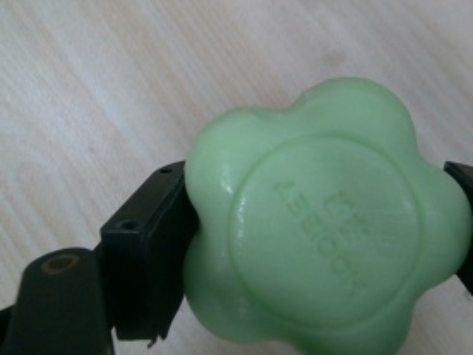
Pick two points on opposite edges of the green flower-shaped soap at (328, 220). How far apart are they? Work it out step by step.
Physical size ~ 5.7 cm
Endpoints: (201, 220), (470, 220)
Size in pixels = 470 - 201 = 269 px
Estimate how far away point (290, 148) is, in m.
0.072
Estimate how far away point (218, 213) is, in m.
0.073
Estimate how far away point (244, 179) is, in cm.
7.2
